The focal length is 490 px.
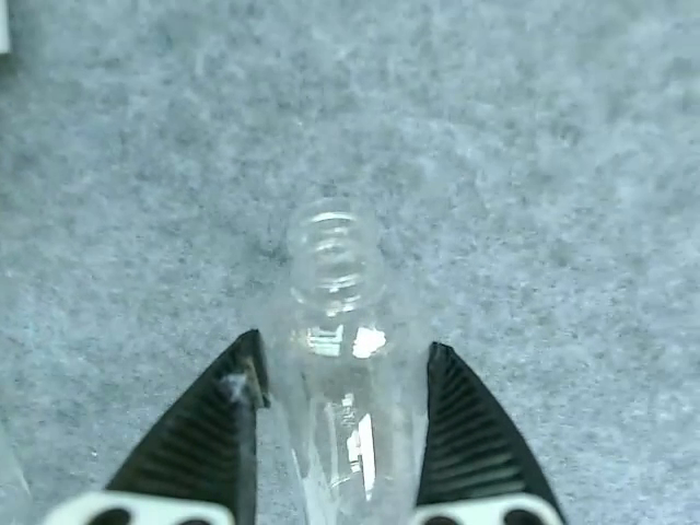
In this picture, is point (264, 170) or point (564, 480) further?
point (564, 480)

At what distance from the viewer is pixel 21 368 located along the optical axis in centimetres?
16.9

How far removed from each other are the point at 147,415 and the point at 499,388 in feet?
0.400

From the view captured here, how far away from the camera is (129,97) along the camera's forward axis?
0.125m

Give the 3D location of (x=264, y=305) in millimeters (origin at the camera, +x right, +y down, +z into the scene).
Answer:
(-30, 13, 148)

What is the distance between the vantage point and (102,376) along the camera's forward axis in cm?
16.8

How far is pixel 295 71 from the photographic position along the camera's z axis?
0.394ft

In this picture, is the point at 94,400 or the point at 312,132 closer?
the point at 312,132

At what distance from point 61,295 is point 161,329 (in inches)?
1.24

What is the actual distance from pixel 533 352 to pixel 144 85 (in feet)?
0.435

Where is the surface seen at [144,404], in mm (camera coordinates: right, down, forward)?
(-76, 49, 172)

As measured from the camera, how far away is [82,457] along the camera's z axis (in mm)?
187

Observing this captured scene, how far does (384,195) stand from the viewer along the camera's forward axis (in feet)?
0.436

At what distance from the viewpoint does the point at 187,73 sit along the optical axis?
12.2 cm

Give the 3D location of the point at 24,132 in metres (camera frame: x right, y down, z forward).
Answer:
(-0.090, -0.035, 0.131)

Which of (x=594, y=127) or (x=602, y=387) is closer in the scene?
(x=594, y=127)

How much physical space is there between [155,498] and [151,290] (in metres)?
0.086

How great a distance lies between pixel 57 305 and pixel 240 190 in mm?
74

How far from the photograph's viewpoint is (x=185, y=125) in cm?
12.8

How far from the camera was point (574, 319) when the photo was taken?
5.77 inches
